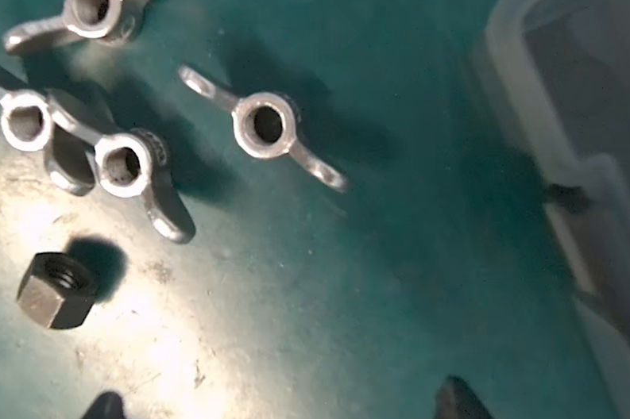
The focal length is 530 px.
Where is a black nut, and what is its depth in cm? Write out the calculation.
Pixel: (55, 297)
Edge pixels: (25, 274), (90, 309)
Size in pixels = √((90 - 25)² + (309 - 274)²) = 74 px
True size ≈ 2.1 cm
Distance = focal length × true size / size in pixels = 530 × 2.1 / 74 = 15.0 cm
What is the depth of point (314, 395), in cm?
16.2
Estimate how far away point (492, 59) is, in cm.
15.3
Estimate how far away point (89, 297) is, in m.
0.159
